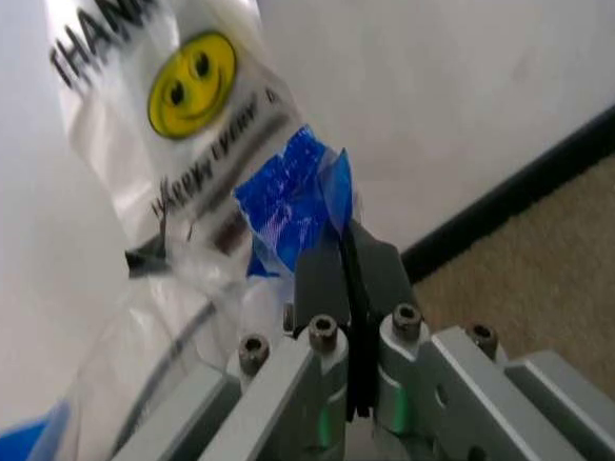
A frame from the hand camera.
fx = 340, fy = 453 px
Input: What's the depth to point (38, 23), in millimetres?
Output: About 350 mm from the camera.
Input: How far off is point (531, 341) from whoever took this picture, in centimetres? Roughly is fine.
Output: Approximately 39 cm.
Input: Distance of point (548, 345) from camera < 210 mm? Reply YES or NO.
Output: NO
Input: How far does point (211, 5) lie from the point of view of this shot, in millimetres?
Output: Its depth is about 337 mm.
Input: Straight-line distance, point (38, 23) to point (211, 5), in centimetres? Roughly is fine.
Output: Roughly 19 cm in a straight line.
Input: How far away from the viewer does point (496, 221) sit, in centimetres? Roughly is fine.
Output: That's 49 cm.
